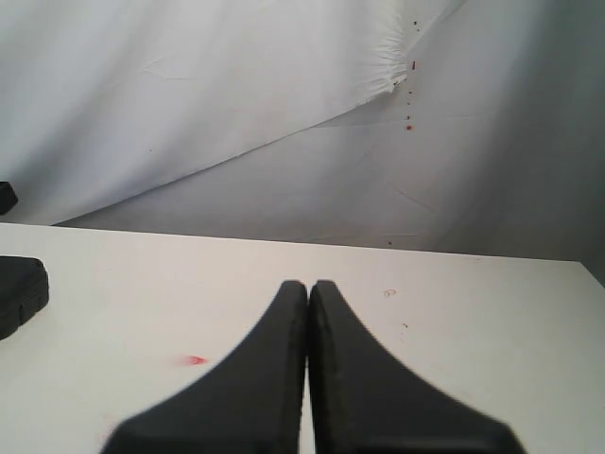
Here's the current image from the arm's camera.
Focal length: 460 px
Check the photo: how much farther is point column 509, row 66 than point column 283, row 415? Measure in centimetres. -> approximately 76 cm
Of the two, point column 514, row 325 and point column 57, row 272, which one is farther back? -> point column 57, row 272
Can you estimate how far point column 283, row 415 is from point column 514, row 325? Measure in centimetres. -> approximately 54 cm
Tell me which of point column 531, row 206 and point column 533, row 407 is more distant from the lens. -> point column 531, row 206
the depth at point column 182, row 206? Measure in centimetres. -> approximately 99 cm
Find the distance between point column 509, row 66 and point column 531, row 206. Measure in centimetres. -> approximately 27 cm
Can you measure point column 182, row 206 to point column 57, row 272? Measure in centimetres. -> approximately 39 cm
